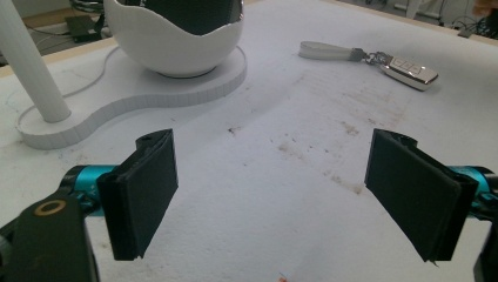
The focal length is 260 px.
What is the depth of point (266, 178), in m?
0.203
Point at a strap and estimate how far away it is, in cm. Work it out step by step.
Pixel: (315, 49)
Edge pixels: (300, 48), (364, 56)
Size in the image = sqrt((364 - 300)^2 + (56 - 48)^2) = 64 px
Physical size ≈ 9.3 cm
Distance from the camera = focal length * physical size / size in the image = 260 * 9.3 / 64 = 37.8 cm
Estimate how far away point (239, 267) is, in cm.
15.1
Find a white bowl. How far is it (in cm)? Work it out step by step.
Pixel: (180, 54)
Edge pixels: (113, 35), (234, 48)
Size in the image = sqrt((234 - 113)^2 + (48 - 35)^2) = 122 px
Physical size ≈ 11.6 cm
Distance from the camera = focal length * physical size / size in the image = 260 * 11.6 / 122 = 24.7 cm
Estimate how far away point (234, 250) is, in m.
0.158
